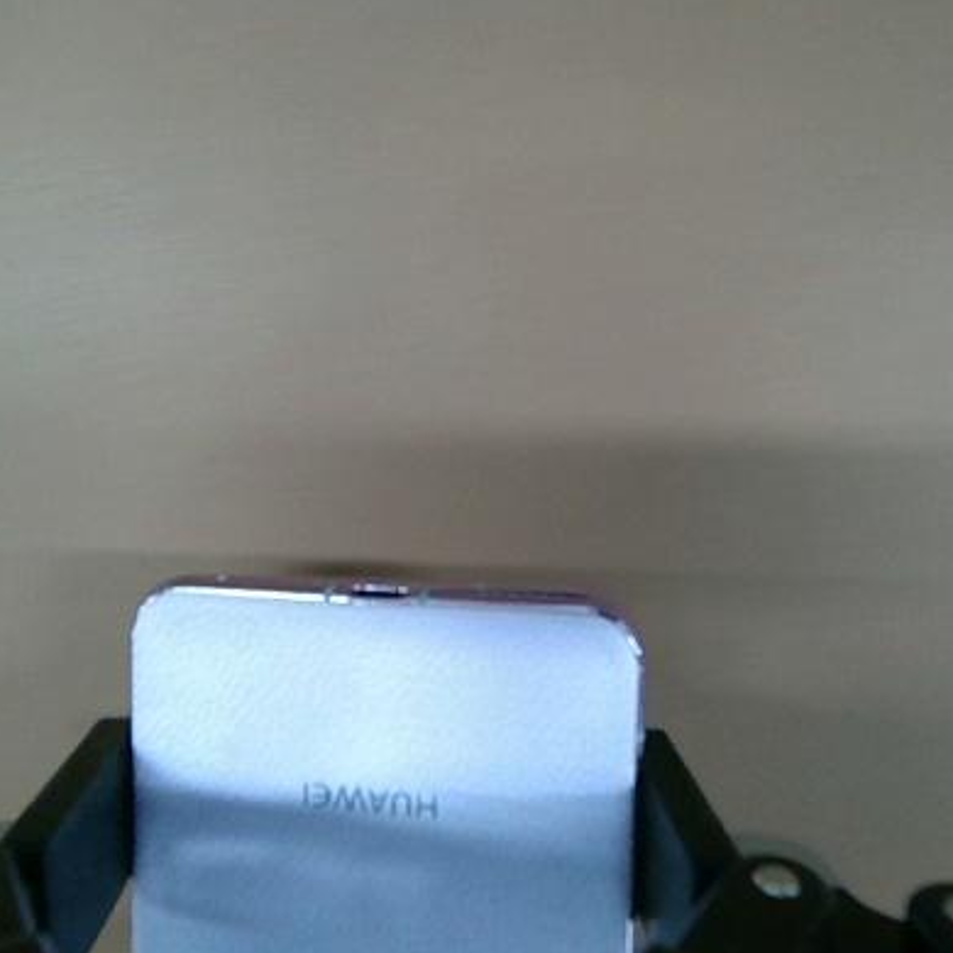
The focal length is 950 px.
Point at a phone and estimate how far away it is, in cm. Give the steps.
Position in the image: (387, 770)
Opposite edges: (135, 786), (634, 786)
Size in the image = 634 - 135 = 499 px
Physical size ≈ 7.3 cm
Depth = focal length * physical size / size in the image = 950 * 7.3 / 499 = 13.9 cm
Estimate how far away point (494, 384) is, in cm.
18.6
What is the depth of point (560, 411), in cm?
18.6
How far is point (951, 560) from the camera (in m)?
0.188
